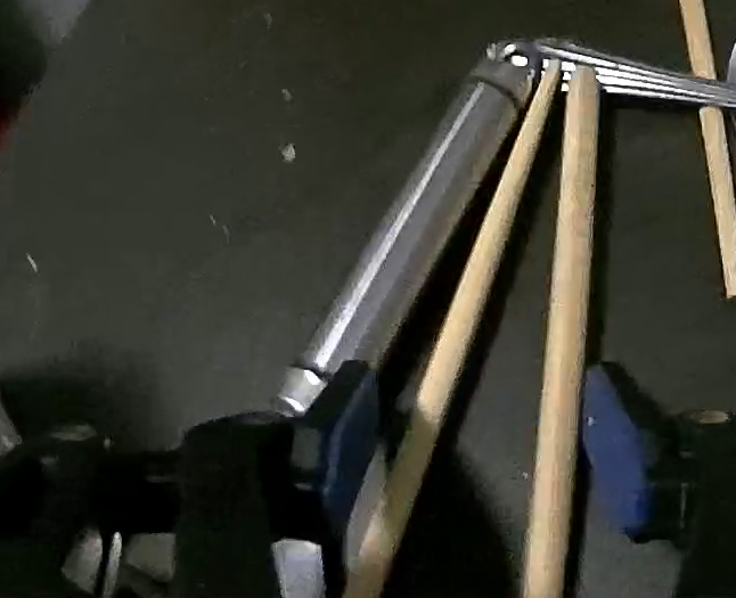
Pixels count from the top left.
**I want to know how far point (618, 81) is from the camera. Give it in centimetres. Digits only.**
20.7

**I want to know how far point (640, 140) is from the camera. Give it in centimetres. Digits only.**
20.7

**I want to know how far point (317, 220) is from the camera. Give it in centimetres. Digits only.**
22.2

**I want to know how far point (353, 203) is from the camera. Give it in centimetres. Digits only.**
22.2

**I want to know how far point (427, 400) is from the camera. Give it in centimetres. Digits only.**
17.8

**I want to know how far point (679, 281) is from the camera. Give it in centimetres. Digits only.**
18.4

